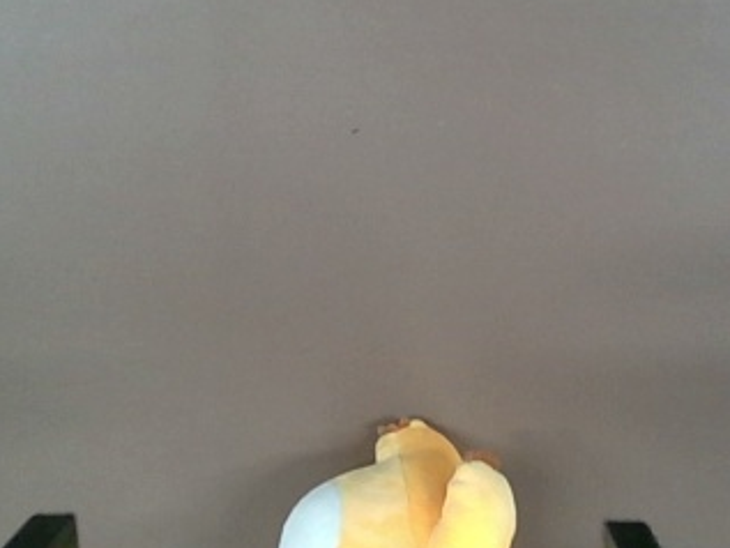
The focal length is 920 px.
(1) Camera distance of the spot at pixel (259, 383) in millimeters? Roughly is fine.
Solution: Close to 565mm.
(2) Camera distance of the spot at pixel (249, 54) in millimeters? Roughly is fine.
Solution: Close to 529mm.
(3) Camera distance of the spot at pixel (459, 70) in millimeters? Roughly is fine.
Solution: Close to 521mm.
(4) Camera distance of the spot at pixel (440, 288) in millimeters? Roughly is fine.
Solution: Close to 546mm.
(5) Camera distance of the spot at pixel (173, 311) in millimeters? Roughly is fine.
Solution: Close to 562mm.
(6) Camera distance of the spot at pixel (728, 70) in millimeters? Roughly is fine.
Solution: Close to 512mm.
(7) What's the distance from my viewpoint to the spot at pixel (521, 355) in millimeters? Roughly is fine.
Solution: The camera is 550mm from the spot at pixel (521, 355).
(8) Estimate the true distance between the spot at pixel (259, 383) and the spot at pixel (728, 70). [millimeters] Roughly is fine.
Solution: Somewhere around 334mm.
